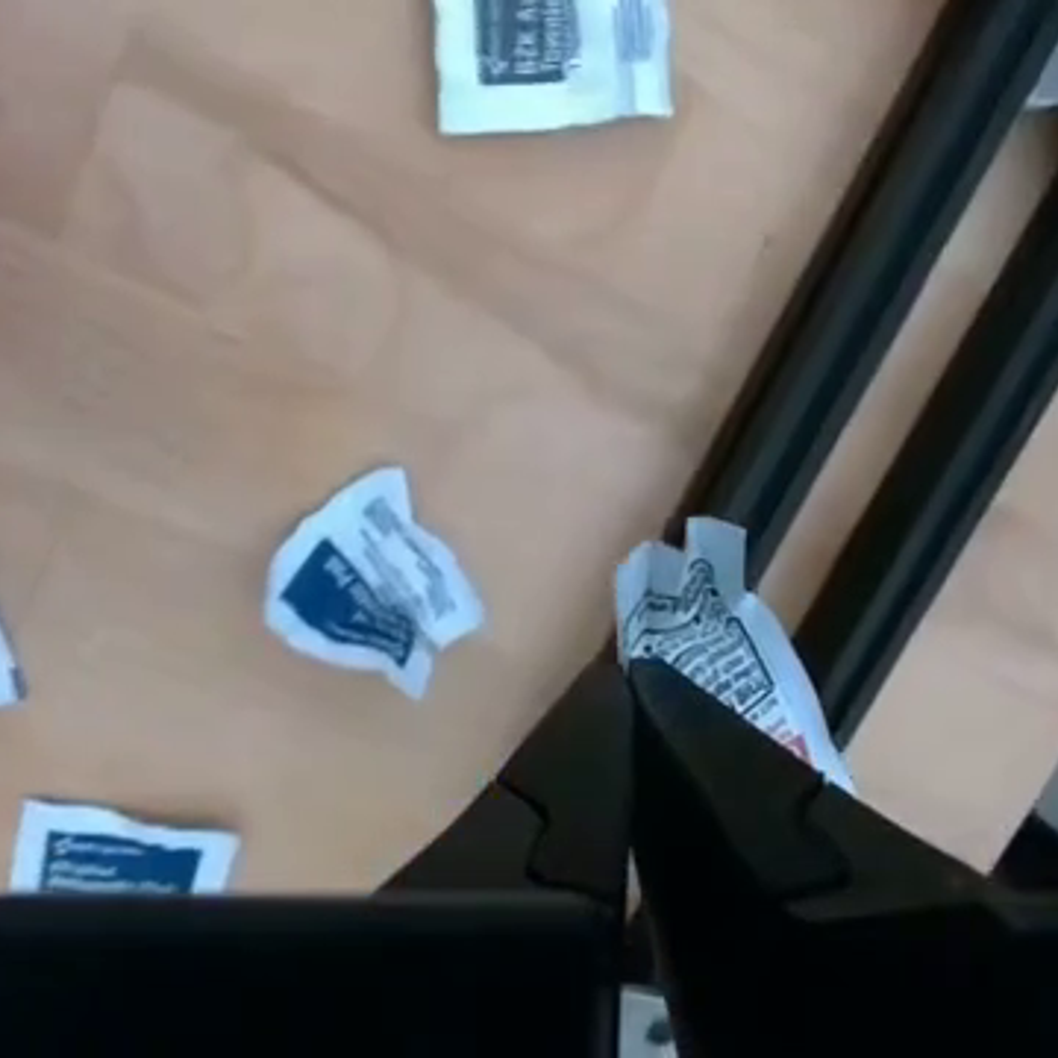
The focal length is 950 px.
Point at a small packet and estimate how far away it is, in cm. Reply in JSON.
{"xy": [89, 850], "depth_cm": 23.2}
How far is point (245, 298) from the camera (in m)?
0.203
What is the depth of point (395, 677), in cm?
23.9
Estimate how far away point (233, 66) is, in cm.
18.8
